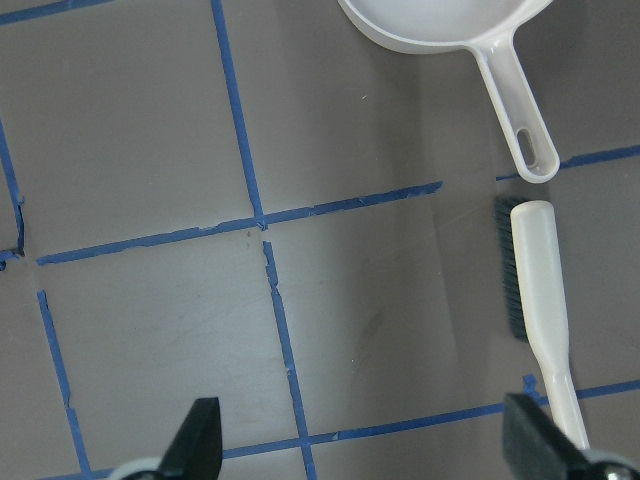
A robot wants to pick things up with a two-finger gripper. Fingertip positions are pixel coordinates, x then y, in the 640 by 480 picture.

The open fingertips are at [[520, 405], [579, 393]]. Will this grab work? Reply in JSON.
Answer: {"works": false, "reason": "off_balance"}

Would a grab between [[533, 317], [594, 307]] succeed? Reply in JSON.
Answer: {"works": false, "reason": "finger_hits_object"}

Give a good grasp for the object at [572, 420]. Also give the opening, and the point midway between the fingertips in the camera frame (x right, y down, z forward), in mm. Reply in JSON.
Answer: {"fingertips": [[507, 327], [568, 315]], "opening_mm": 58, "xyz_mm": [206, 76, 442]}

